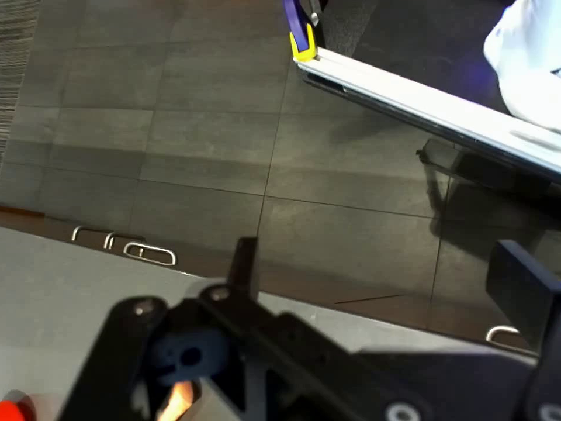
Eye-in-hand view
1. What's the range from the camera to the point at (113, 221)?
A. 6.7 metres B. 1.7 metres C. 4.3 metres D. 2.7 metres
B
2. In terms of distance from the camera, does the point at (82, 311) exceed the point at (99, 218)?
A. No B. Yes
A
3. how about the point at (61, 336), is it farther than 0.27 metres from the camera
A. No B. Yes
B
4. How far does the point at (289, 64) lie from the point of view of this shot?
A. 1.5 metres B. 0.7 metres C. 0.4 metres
A
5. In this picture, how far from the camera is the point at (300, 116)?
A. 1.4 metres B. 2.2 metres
A
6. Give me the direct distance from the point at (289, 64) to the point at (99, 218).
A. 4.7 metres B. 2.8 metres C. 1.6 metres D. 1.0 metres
D
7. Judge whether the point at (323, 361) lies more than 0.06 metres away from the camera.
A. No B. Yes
B
